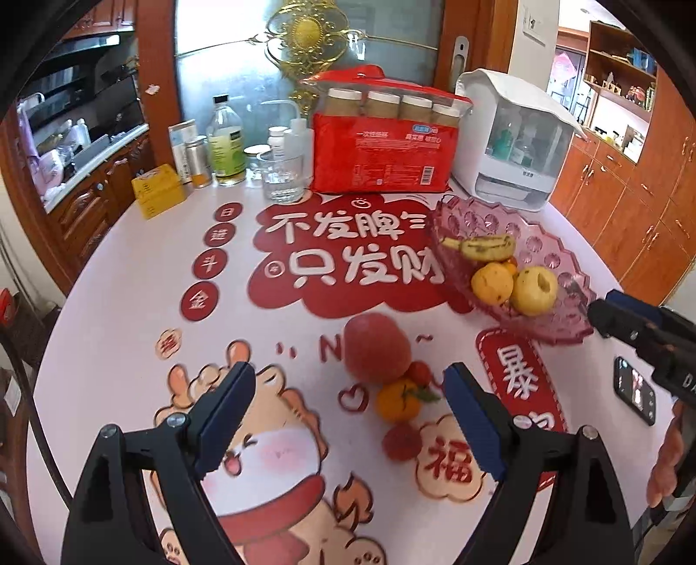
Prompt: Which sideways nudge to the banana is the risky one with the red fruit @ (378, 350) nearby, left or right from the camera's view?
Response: left

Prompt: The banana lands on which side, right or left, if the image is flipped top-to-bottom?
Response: right

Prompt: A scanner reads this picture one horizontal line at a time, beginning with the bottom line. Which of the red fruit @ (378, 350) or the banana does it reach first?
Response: the red fruit

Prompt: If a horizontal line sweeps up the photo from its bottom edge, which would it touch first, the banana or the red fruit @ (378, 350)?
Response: the red fruit

